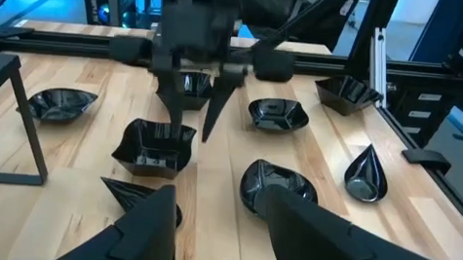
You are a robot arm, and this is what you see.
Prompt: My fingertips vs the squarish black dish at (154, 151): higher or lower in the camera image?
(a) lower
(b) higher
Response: a

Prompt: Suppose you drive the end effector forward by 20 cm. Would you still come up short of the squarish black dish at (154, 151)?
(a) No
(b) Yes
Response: b

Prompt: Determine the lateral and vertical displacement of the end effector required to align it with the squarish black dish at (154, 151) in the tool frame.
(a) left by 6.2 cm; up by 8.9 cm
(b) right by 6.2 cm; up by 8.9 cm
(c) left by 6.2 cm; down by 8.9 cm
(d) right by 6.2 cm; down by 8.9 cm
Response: c

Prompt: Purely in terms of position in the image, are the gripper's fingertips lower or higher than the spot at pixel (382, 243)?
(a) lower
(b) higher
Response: b

